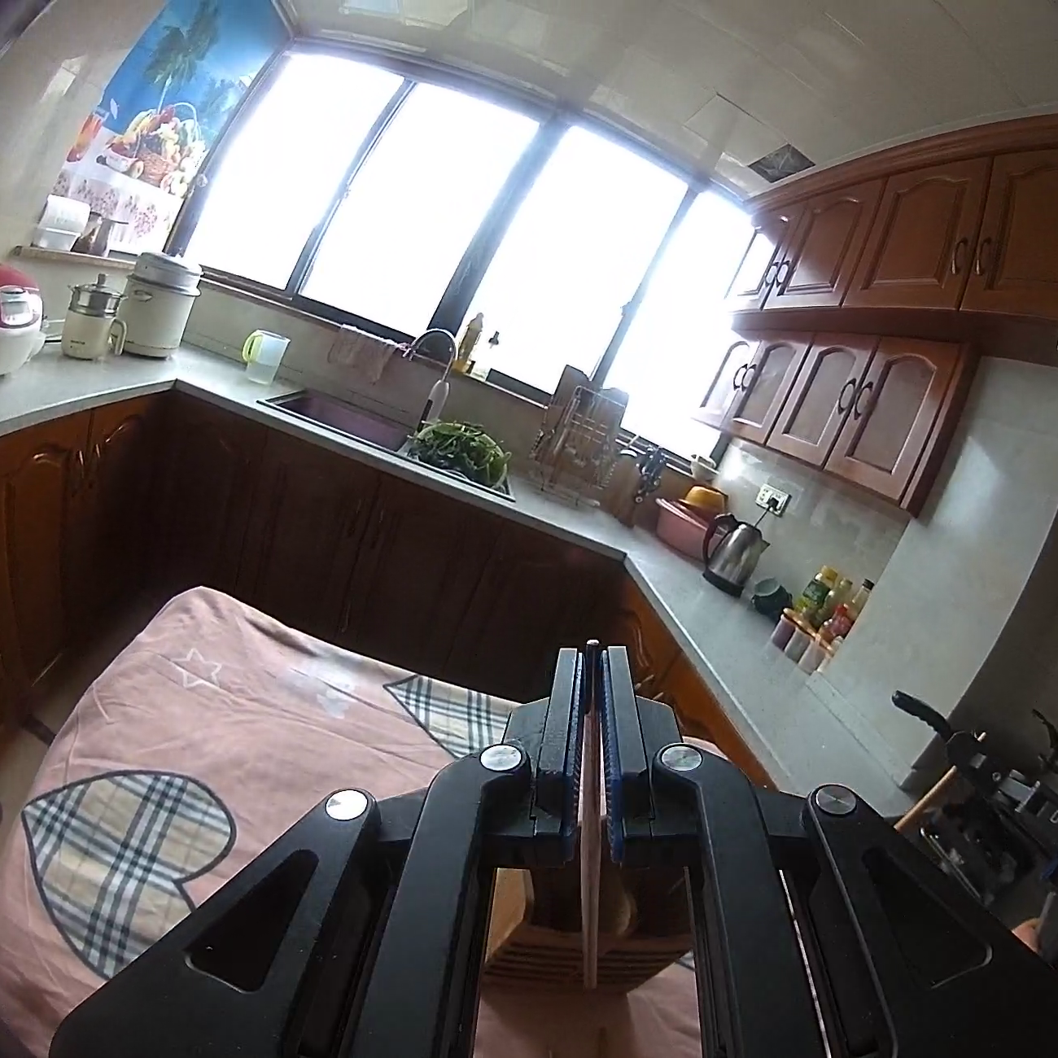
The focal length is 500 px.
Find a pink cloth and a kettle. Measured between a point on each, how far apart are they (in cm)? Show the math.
Pink cloth: pixel (219, 696), depth ≈ 38.9 cm
Kettle: pixel (739, 548), depth ≈ 158.1 cm
Difference across the image ≈ 87.6 cm
Depth difference = 158.1 - 38.9 = 119.2 cm
Total distance = √(difference across the image² + depth difference²) = √(87.6² + 119.2²) = 147.9 cm
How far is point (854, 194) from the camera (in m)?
1.161
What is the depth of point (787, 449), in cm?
138.0
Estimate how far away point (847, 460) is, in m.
1.135
